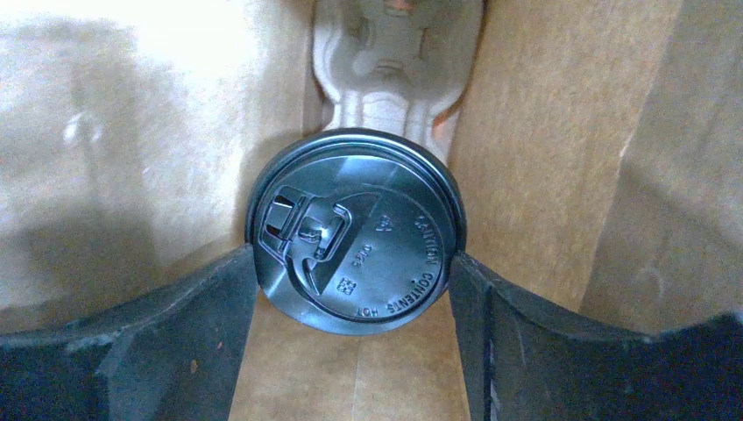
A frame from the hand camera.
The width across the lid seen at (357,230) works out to 83 mm.
